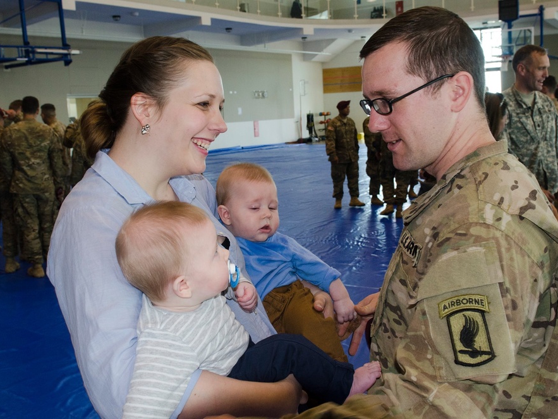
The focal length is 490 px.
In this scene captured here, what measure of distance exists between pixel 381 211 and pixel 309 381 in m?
6.64

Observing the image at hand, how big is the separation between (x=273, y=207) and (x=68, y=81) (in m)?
15.0

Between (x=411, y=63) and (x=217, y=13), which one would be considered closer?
(x=411, y=63)

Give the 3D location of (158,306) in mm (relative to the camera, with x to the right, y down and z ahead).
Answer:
(-318, 257, 1311)

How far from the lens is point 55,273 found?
132 centimetres

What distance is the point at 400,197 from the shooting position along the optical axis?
7.83 meters

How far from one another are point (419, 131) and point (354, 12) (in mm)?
20113

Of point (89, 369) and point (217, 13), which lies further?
point (217, 13)

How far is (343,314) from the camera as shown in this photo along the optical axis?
2.18 m

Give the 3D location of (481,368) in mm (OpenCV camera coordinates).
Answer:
(430, 337, 1035)

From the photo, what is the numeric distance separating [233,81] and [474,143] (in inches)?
788

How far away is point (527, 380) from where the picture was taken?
3.91ft

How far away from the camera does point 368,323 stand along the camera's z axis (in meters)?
2.10

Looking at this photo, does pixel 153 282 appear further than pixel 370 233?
No

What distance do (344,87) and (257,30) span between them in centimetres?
732

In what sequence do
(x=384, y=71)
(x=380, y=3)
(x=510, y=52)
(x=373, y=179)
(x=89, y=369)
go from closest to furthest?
(x=89, y=369)
(x=384, y=71)
(x=373, y=179)
(x=510, y=52)
(x=380, y=3)

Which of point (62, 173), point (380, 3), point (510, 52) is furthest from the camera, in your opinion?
point (380, 3)

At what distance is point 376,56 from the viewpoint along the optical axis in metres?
1.42

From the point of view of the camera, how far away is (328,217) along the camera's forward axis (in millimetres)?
7862

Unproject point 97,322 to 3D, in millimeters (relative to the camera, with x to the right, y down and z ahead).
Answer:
(-427, 265, 1163)

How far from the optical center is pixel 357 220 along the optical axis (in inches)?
298

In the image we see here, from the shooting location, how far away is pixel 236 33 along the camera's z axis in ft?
63.5

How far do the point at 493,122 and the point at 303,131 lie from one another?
2093 cm
